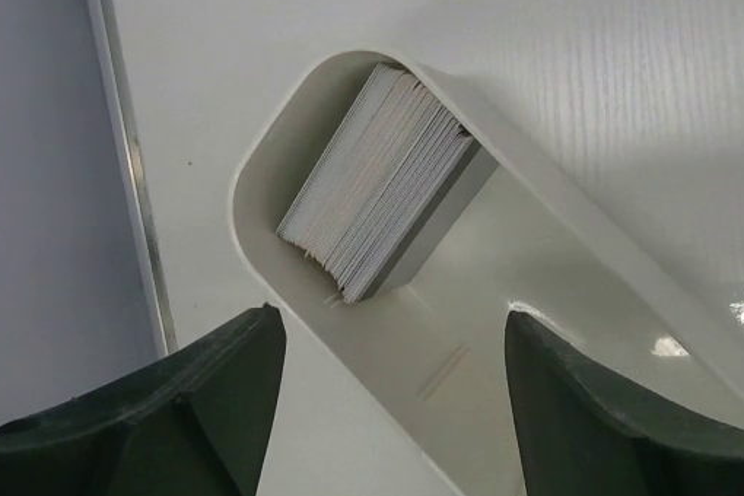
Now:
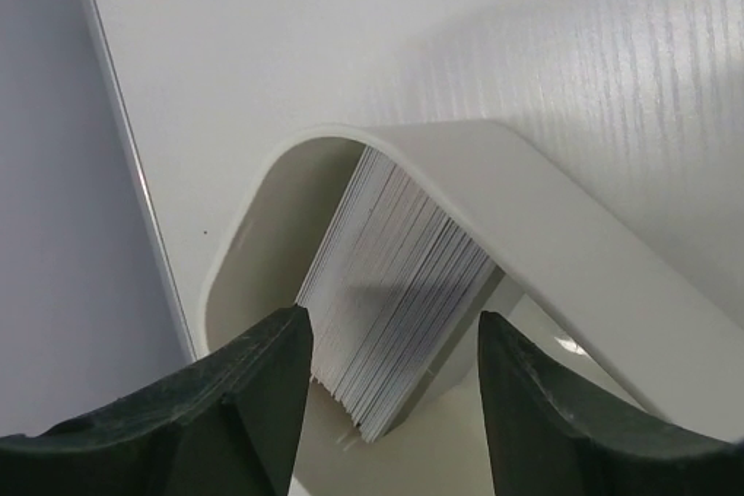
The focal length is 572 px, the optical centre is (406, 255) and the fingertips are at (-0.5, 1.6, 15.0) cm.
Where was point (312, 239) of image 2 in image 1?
[317, 146]
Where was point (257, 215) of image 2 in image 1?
[284, 120]
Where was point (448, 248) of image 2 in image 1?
[432, 138]
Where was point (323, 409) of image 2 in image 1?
[316, 276]
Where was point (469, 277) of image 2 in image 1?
[444, 161]
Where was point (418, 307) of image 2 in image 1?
[401, 189]
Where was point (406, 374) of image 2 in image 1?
[384, 246]
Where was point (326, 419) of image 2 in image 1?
[317, 284]
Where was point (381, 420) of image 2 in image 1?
[361, 284]
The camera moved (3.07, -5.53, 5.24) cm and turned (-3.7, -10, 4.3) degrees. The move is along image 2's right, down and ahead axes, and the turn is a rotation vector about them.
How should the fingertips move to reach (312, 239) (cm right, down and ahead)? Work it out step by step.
Same point in image 1: (317, 146)
Lens distortion: small
Without the rotation = (317, 146) rotated by (3.7, 10, -4.3) degrees = (408, 112)
Disparity in y = 112 - 239 = -127 px
Pixels from centre = 112 - 255 = -143 px
Depth = (focal length · move down - pixels from centre · move ahead) / disparity = (572 · (-5.53) - (-143) · 5.24) / (-127) = (-3163.16 - (-749.32)) / (-127) = -2413.84 / (-127) = 19.0 cm
Right of the camera = (x - centre x) · depth / focal length = (312 - 406) · 19.0 / 572 = -3.1 cm
Down from the camera = (y - centre y) · depth / focal length = (239 - 255) · 19.0 / 572 = -0.5 cm
From the fingertips = (right, down, depth) - fingertips = (-3.1, -0.5, 19.0) - (-0.5, 1.6, 15.0) = (-2.6, -2.1, 4.0) cm
Between the fingers? no
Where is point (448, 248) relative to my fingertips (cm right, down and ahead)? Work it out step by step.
Same point in image 1: (432, 138)
Lens distortion: small
Without the rotation = (432, 138) rotated by (3.7, 10, -4.3) degrees = (524, 90)
Disparity in y = 90 - 248 = -158 px
Pixels from centre = 90 - 255 = -165 px
Depth = (focal length · move down - pixels from centre · move ahead) / disparity = (572 · (-5.53) - (-165) · 5.24) / (-158) = (-3163.16 - (-864.6)) / (-158) = -2298.56 / (-158) = 14.5 cm
Right of the camera = (x - centre x) · depth / focal length = (448 - 406) · 14.5 / 572 = 1.1 cm
Down from the camera = (y - centre y) · depth / focal length = (248 - 255) · 14.5 / 572 = -0.2 cm
From the fingertips = (right, down, depth) - fingertips = (1.1, -0.2, 14.5) - (-0.5, 1.6, 15.0) = (1.6, -1.8, -0.5) cm
Between the fingers? maybe
